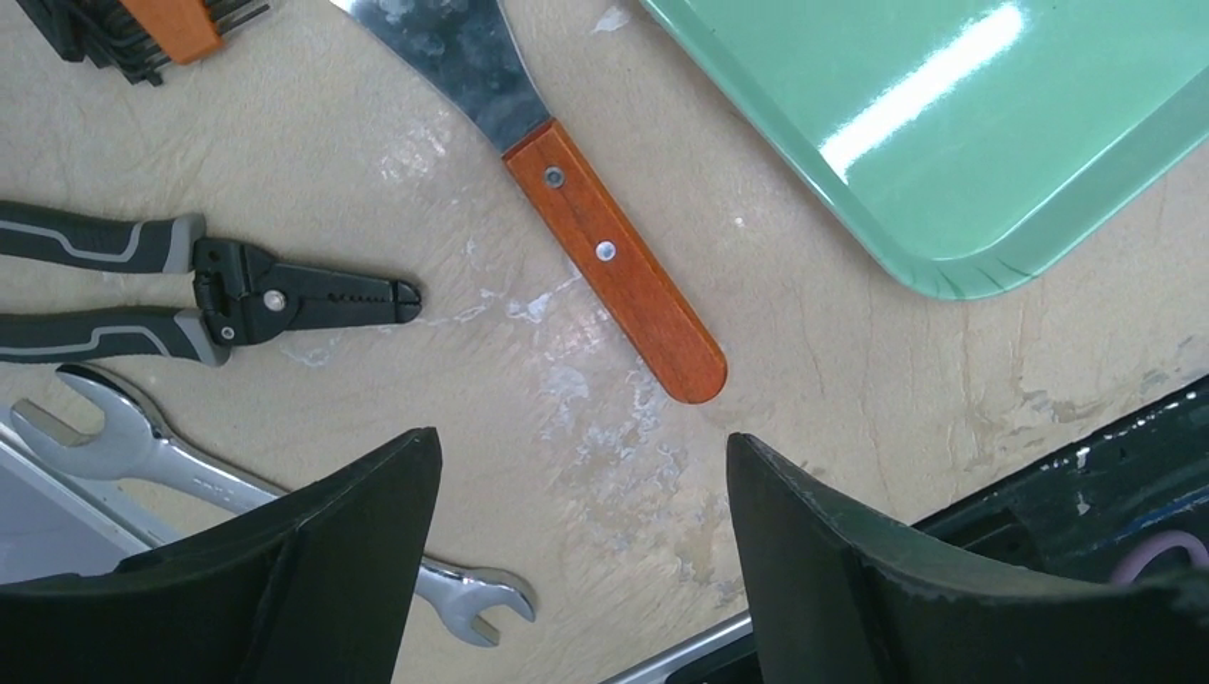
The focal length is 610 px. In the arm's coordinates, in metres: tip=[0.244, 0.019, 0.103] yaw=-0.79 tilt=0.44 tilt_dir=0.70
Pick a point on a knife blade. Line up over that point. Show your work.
Knife blade: pixel (446, 34)
Spot straight below the gripper: (581, 311)
Error right in the image ≈ -0.043 m
Error up in the image ≈ 0.096 m
Image right, in the arm's axes = (cos(yaw), sin(yaw)) = (cos(-0.79), sin(-0.79)) = (0.704, -0.710)
Image up, in the arm's axes = (-sin(yaw), cos(yaw)) = (0.710, 0.704)
Move = error right × image right + error up × image up = -0.043 × (0.704, -0.710) + 0.096 × (0.710, 0.704) = (0.038, 0.098) m
Goal = tip + move = (0.244, 0.019) + (0.038, 0.098) = (0.282, 0.117) m
Length of the move = √(0.038² + 0.098²) = 0.105 m
Already lined up (within 0.02 m)? 0.105 ≥ 0.02, so no
